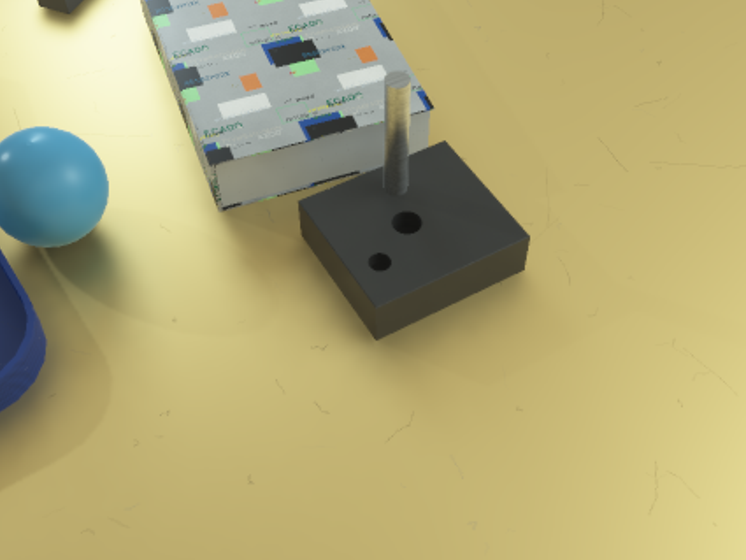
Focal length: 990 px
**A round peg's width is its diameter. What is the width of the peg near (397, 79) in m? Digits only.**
0.011

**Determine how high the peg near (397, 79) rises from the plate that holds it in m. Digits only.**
0.067

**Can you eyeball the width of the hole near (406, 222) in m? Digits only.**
0.014

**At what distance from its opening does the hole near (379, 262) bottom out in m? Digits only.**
0.008

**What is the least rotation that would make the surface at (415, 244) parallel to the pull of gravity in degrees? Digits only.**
90

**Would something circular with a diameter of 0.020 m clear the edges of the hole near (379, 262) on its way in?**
no

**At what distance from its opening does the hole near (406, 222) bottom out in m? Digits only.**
0.011

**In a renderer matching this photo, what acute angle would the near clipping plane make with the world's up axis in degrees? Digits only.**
52

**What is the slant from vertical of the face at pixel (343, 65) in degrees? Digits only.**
90

